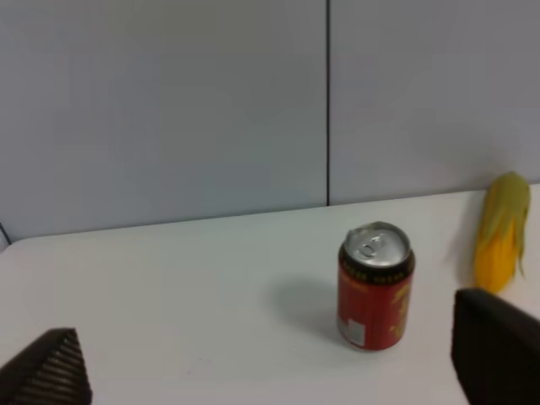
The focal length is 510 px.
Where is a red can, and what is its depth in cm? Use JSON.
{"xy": [375, 288], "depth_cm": 40.3}
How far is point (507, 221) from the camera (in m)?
0.53
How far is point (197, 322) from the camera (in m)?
0.49
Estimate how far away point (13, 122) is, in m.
0.52
